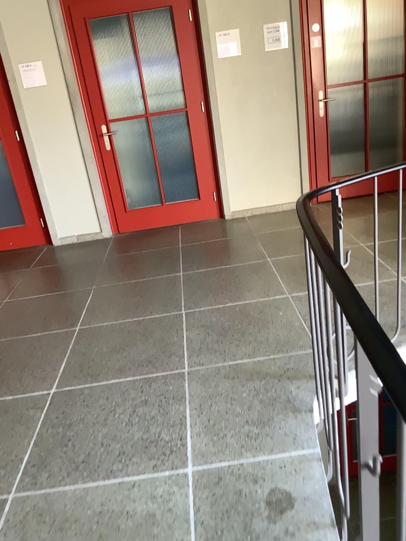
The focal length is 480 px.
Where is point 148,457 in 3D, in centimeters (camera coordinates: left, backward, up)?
(22, -192, -75)

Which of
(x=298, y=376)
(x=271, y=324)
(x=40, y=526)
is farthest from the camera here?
(x=271, y=324)

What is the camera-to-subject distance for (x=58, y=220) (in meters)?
4.85

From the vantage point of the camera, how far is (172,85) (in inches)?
179

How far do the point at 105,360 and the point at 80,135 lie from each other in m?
2.71

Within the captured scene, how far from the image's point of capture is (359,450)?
1.05m

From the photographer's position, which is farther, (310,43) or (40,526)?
(310,43)

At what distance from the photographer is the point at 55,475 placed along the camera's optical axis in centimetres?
190

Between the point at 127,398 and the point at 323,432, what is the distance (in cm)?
111

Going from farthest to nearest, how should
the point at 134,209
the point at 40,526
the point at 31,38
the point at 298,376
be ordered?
1. the point at 134,209
2. the point at 31,38
3. the point at 298,376
4. the point at 40,526

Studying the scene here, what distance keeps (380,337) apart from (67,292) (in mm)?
3128

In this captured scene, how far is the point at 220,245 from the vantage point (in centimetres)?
418

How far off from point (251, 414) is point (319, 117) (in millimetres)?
3486

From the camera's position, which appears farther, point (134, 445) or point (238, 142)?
point (238, 142)

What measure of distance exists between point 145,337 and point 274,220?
7.40ft

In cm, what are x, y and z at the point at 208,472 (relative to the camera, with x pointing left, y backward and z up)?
(-2, -180, -76)

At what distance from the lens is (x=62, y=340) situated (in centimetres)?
297

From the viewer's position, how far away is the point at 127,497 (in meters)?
1.74

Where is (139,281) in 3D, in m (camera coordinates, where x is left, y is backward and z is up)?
(0.49, -3.69, -0.09)

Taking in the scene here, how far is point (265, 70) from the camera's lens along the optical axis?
14.6ft

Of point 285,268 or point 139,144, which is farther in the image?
point 139,144

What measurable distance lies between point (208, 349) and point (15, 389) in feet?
3.42

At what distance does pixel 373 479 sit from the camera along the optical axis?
1.05 meters
